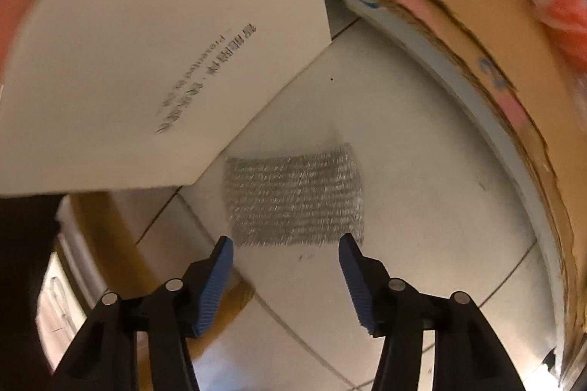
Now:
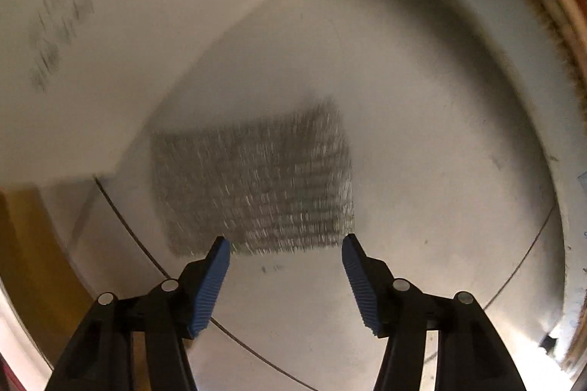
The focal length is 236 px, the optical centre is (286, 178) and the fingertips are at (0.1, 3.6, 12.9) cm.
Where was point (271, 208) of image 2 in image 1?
[308, 214]
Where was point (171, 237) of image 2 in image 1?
[236, 233]
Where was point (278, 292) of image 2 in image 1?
[310, 274]
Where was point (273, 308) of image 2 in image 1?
[305, 287]
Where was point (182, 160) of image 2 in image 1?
[248, 179]
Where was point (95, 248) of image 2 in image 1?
[167, 240]
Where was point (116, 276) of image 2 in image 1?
[180, 263]
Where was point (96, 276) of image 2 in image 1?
[161, 262]
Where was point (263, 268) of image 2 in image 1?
[301, 256]
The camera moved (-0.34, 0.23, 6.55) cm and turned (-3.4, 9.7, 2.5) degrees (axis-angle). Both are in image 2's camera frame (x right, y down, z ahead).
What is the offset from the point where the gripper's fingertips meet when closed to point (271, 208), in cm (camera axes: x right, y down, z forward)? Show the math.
In image 1: (308, 214)
Lens distortion: small
Without the rotation = (308, 214) rotated by (3.4, -9.7, -2.5) degrees = (269, 200)
Parallax in y = 200 - 208 = -8 px, too small to triangulate
Depth ~ 13.5 cm
Right of the camera = (x - centre x) * depth / focal length = (271 - 286) * 13.5 / 236 = -0.9 cm
Down from the camera = (y - centre y) * depth / focal length = (208 - 178) * 13.5 / 236 = 1.7 cm
From the fingertips = (right, down, depth) - fingertips = (-0.9, 1.7, 13.5) - (0.1, 3.6, 12.9) = (-1.0, -1.9, 0.6) cm
Would closing now pinch that exact spot? maybe
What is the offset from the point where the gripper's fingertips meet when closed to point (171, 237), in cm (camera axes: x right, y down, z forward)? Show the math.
In image 1: (236, 233)
Lens distortion: too large to triangulate
Depth ~ 14.0 cm
Right of the camera ~ -7.6 cm
Down from the camera ~ 3.9 cm
From the fingertips = (right, down, depth) - fingertips = (-7.6, 3.9, 14.0) - (0.1, 3.6, 12.9) = (-7.7, 0.3, 1.1) cm
Would closing now pinch that exact spot? no
